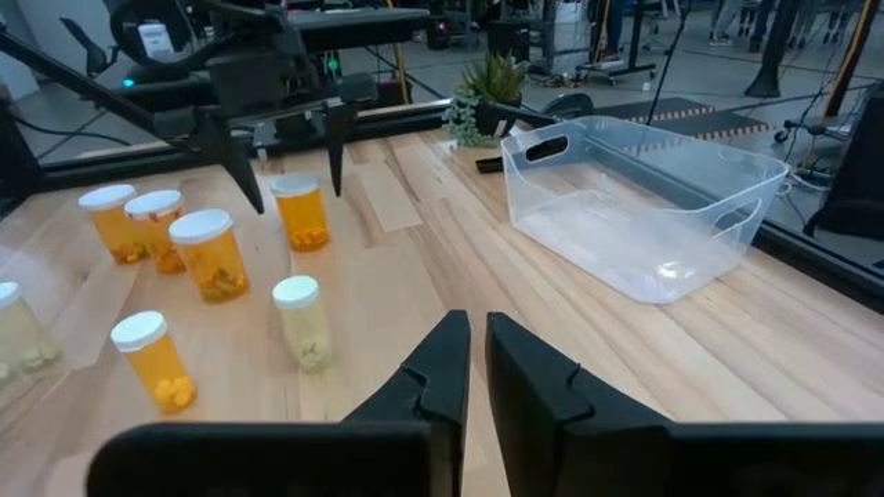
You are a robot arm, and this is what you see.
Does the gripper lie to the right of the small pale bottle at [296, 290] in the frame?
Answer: yep
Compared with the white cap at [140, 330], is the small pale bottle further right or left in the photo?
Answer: right
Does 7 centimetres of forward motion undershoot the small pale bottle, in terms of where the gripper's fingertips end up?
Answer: yep
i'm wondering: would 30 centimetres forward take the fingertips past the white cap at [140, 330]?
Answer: yep
